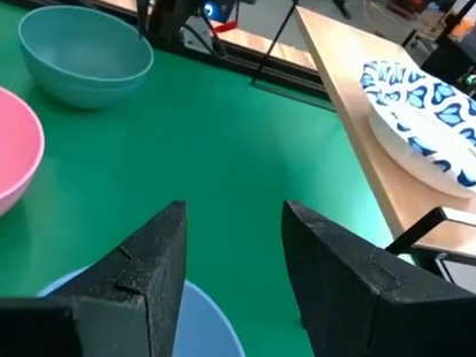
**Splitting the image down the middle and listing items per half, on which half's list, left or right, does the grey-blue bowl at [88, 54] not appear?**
right

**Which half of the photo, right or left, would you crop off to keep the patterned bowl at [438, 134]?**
left

